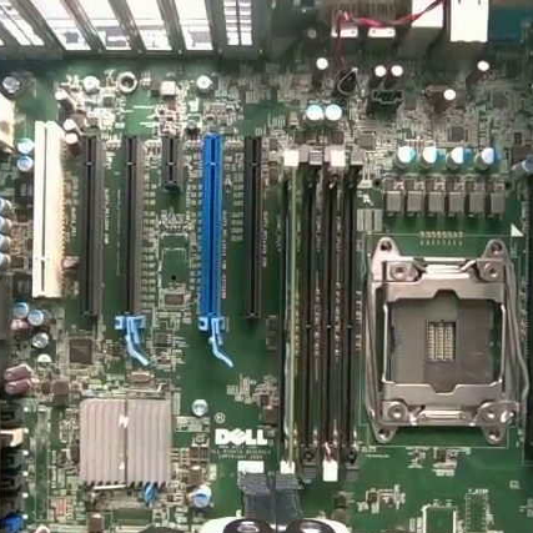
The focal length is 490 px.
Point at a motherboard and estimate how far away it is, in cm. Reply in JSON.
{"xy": [322, 268], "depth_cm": 25.3}
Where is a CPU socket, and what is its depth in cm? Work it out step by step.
Location: (438, 311)
Endpoints: (442, 259), (442, 426)
Apparent span = 426 − 259 = 167 px
Actual span ≈ 8.5 cm
Depth = focal length × actual span / apparent span = 490 × 8.5 / 167 = 24.9 cm
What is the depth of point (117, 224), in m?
0.257
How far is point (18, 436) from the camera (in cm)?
25.3
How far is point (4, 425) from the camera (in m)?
0.252
